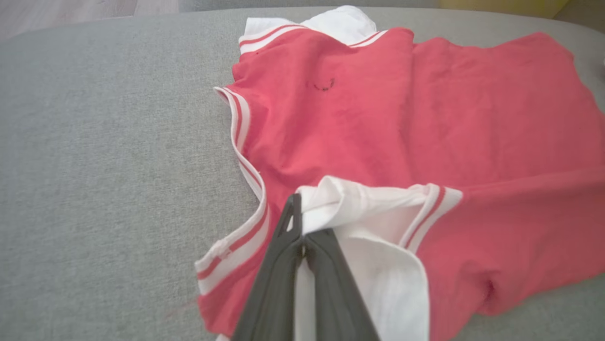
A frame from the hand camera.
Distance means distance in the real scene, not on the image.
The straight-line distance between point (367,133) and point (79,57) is eleven inches.
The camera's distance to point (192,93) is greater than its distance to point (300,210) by four inches.
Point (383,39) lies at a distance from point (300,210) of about eight inches.
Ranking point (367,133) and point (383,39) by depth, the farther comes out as point (383,39).
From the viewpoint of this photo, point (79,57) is eight inches away.
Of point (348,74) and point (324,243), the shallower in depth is point (324,243).
